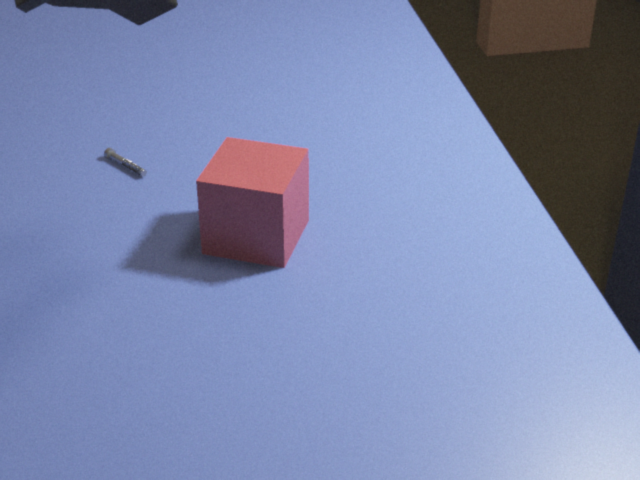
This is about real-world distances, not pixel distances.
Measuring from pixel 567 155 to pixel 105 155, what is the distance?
4.912 ft

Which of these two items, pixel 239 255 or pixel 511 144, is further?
pixel 511 144

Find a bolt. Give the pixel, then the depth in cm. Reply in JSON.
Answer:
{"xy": [124, 161], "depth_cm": 55.2}

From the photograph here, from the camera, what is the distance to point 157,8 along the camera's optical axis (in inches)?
16.14

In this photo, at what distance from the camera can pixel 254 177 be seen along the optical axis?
1.546ft

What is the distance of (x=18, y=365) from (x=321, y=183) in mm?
187

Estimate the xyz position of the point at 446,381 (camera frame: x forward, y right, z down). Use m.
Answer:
(0.422, 0.051, 0.057)

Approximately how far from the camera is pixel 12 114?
60.4 cm

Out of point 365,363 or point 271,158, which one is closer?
point 365,363

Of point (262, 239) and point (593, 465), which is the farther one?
point (262, 239)

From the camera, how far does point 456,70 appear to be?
222.3cm

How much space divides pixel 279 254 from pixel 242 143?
5.8 cm

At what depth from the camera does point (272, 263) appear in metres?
0.484

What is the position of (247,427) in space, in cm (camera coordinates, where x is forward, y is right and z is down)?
(40.1, -2.8, 7.2)

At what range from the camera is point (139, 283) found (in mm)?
474

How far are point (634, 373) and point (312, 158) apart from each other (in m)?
0.215

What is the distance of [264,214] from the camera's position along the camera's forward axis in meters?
0.469

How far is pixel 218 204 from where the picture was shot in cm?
47.3
